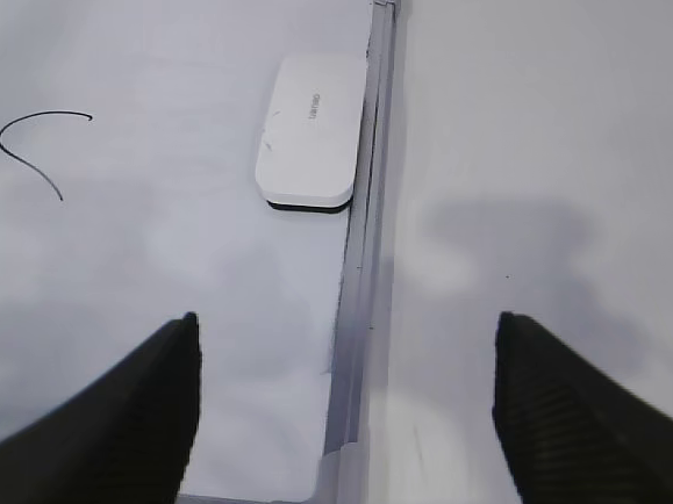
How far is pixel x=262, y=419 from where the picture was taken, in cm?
Roughly 29.6 cm from the viewpoint.
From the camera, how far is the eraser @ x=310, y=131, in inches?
Estimated at 14.3 in.
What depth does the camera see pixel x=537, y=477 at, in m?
The depth is 0.097 m.
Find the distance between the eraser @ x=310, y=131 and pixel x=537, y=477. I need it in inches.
Estimated: 11.5 in.
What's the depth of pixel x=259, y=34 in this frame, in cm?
46.8 cm, roughly.
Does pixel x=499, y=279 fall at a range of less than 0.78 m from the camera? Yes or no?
yes
